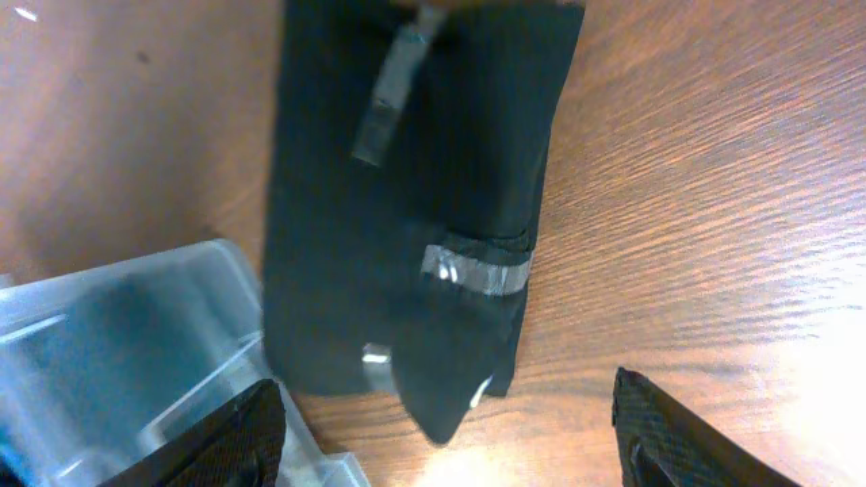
1. Relative to the gripper, where exactly is the garment located at (416, 218): left/right, above/below, ahead/behind? Round it.
Left by 0.01 m, up by 0.01 m and forward by 0.09 m.
